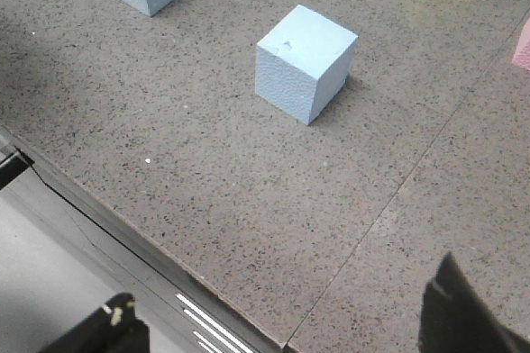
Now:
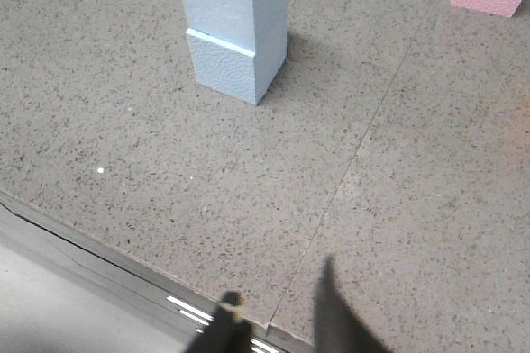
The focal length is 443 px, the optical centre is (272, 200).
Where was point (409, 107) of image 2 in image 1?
[457, 156]
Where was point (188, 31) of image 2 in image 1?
[259, 44]
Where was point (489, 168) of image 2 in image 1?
[527, 231]
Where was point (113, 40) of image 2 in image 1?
[180, 37]
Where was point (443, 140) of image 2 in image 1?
[485, 195]
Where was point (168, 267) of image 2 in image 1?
[197, 267]
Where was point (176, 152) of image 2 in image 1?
[222, 156]
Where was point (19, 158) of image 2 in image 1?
[72, 134]
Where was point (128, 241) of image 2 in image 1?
[163, 234]
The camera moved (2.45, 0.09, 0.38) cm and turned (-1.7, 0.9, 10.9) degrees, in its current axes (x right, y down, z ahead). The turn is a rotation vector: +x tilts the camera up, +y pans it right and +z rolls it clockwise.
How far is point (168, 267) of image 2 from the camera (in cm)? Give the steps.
In image 1: (197, 267)
Lens distortion: small
Corrected for the turn = (197, 267) rotated by (1.7, -0.9, -10.9) degrees = (203, 267)
Parallax in x = 203 − 168 = 35 px
Pixels from centre = 203 − 272 = -69 px
Depth = (focal length × move right − pixels from centre × move ahead) / parallax = (443 × 2.45 − (-69) × 0.38) / 35 = (1085.35 − (-26.22)) / 35 = 1111.57 / 35 = 31.8 cm
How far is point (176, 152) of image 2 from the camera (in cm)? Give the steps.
In image 1: (222, 156)
Lens distortion: small
Corrected for the turn = (222, 156) rotated by (1.7, -0.9, -10.9) degrees = (206, 154)
Parallax in x = 206 − 176 = 30 px
Pixels from centre = 206 − 272 = -66 px
Depth = (focal length × move right − pixels from centre × move ahead) / parallax = (443 × 2.45 − (-66) × 0.38) / 30 = (1085.35 − (-25.08)) / 30 = 1110.43 / 30 = 37.0 cm
